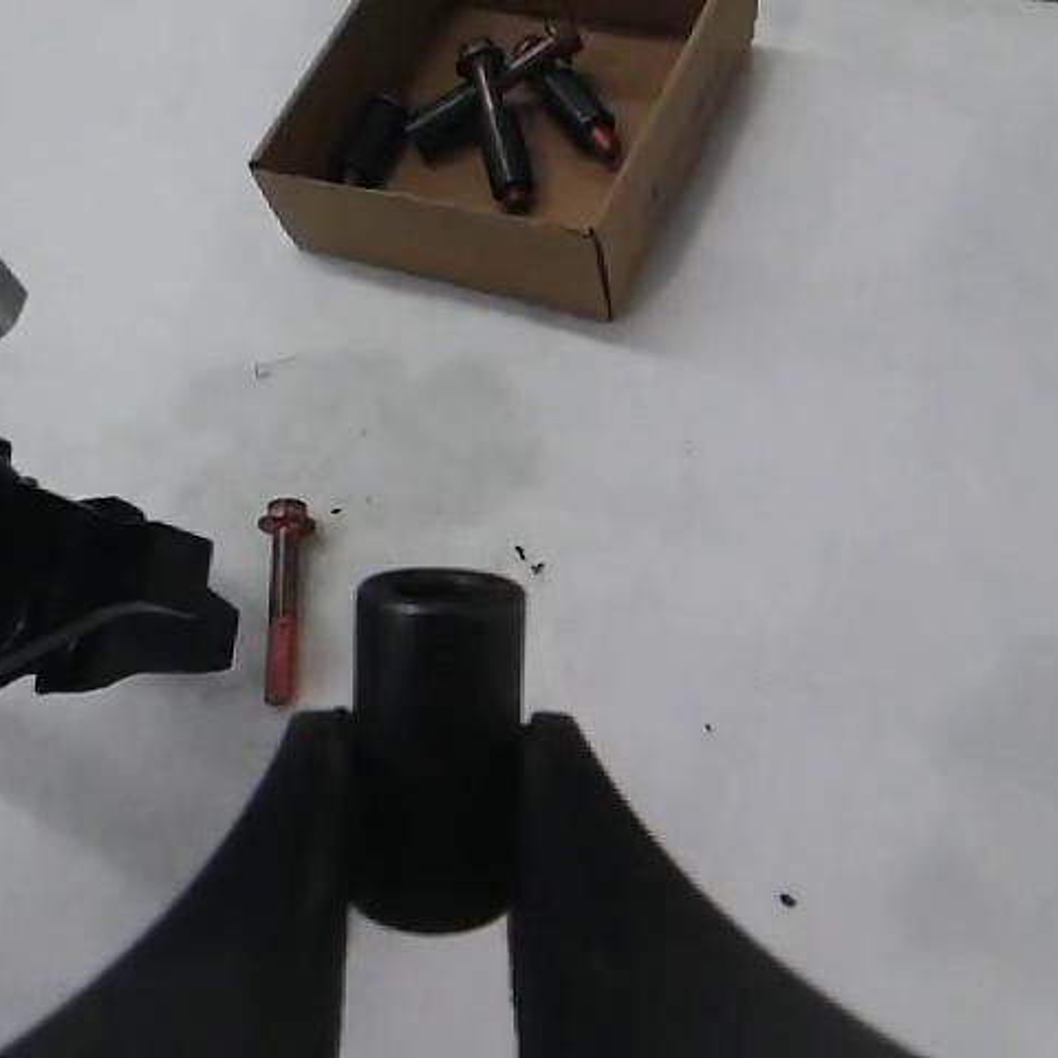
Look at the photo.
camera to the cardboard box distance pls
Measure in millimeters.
412 mm

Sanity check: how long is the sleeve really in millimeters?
35 mm

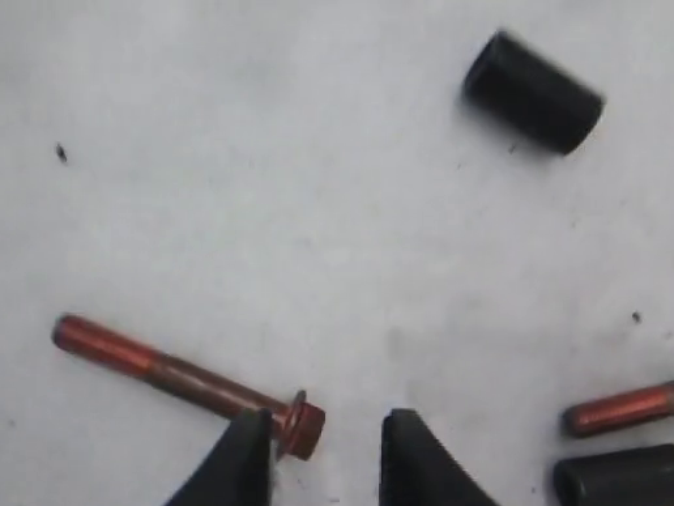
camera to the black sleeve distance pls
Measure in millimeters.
165 mm

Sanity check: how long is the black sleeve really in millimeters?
35 mm

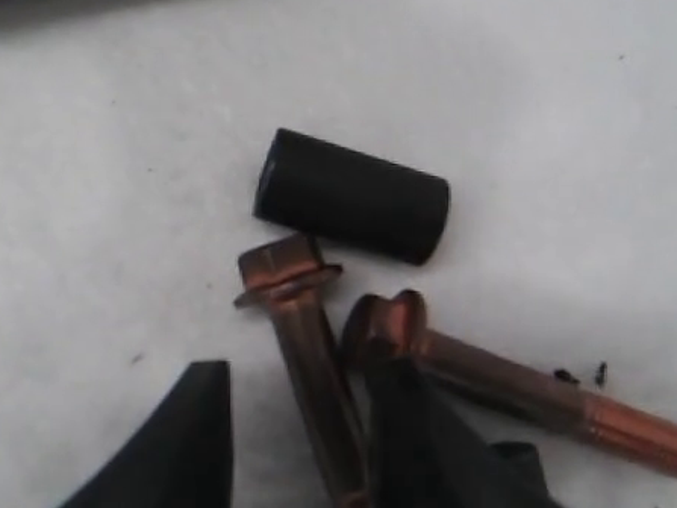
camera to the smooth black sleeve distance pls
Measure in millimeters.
138 mm

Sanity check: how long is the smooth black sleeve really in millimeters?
36 mm

